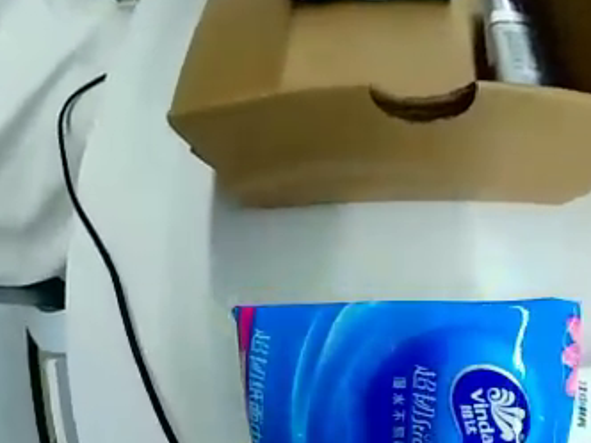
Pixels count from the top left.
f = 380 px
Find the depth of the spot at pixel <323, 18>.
about 22.1 cm

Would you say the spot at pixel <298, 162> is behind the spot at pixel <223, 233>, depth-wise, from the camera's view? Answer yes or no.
no

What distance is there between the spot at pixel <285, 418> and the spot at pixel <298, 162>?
about 8.9 cm

